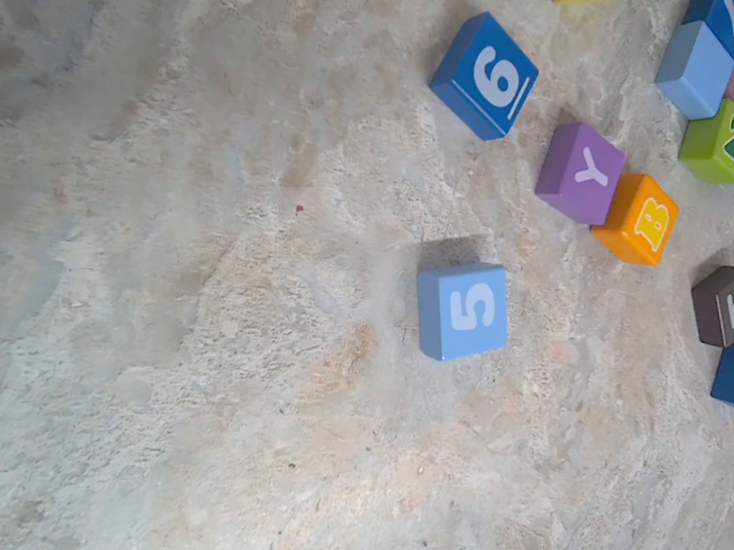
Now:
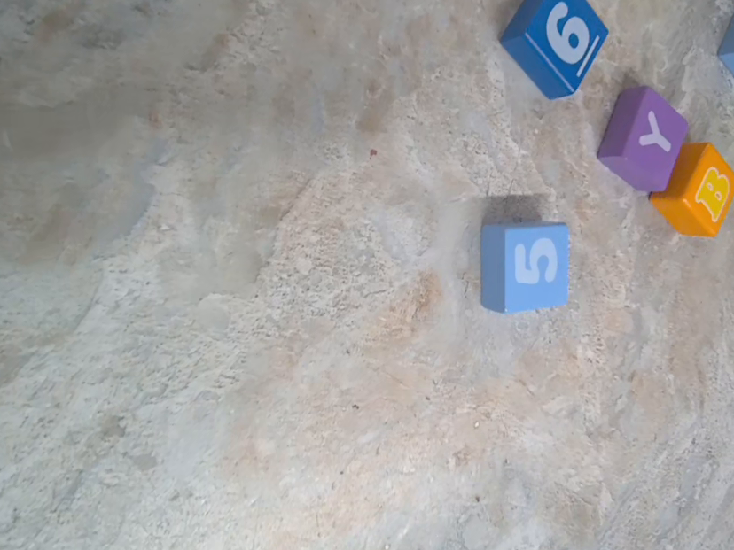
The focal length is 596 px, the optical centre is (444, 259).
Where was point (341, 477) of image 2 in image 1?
[279, 538]
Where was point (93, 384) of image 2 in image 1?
[5, 471]
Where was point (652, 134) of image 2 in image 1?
[587, 170]
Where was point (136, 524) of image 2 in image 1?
out of view
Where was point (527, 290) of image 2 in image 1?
[464, 336]
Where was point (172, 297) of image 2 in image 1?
[88, 374]
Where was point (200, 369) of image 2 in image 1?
[122, 445]
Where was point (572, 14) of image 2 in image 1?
[500, 58]
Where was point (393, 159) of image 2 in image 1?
[320, 214]
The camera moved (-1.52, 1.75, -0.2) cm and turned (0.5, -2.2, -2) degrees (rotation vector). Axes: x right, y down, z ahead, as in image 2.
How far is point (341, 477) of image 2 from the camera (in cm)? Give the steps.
In image 1: (279, 538)
Lens distortion: small, but non-square pixels can throw off triangulation
Depth by eye ≈ 20.0 cm
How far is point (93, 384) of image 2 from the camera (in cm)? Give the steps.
In image 1: (5, 471)
Lens distortion: small, but non-square pixels can throw off triangulation
Depth by eye ≈ 16.0 cm
